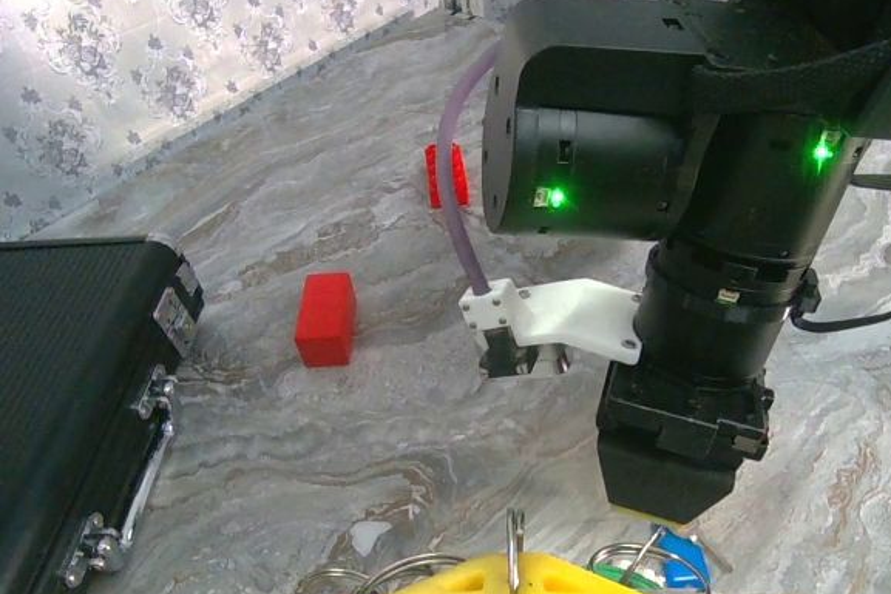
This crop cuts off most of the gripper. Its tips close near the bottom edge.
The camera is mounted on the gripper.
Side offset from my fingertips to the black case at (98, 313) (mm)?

Left 231 mm

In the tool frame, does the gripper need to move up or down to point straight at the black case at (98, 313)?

Down

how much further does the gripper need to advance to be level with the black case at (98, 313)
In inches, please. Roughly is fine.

About 10 in

